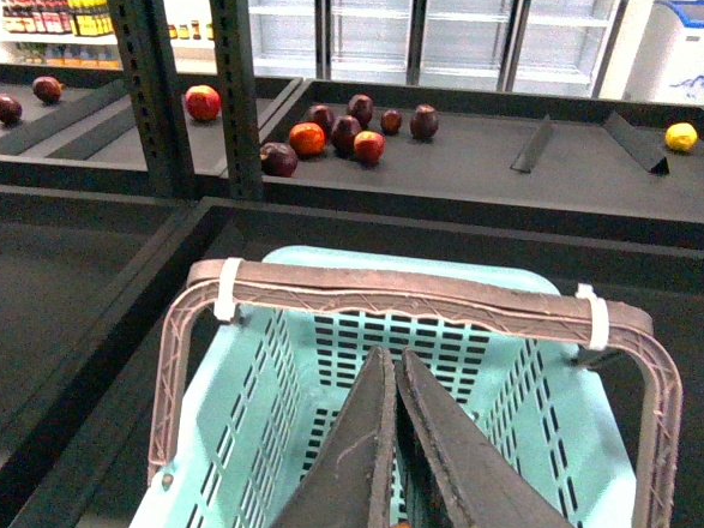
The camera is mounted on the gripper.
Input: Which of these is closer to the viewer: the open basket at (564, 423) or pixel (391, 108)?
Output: The open basket at (564, 423).
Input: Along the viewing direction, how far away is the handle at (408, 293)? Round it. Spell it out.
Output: Twenty-six centimetres.
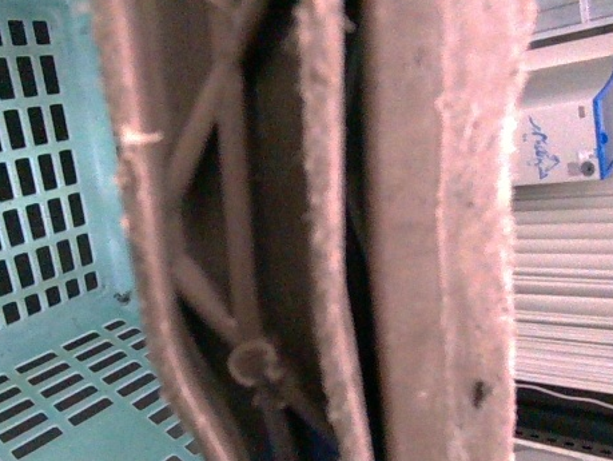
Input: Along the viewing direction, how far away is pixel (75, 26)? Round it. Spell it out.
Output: Thirteen centimetres.
